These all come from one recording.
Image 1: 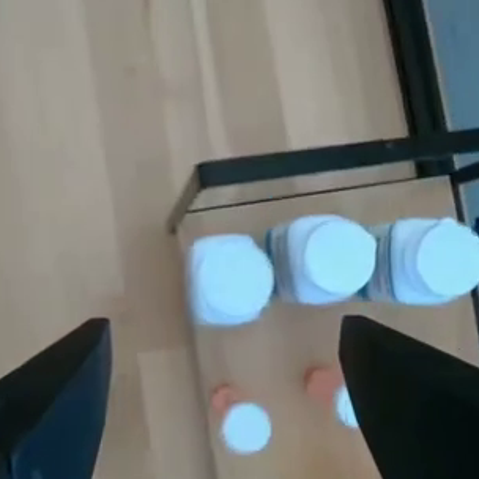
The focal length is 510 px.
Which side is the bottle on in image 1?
right

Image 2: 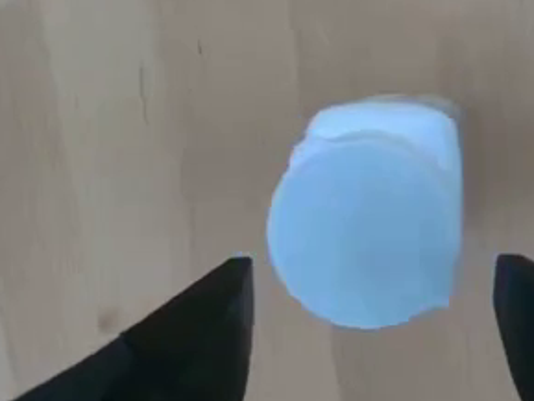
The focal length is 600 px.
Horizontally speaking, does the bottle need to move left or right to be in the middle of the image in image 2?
left

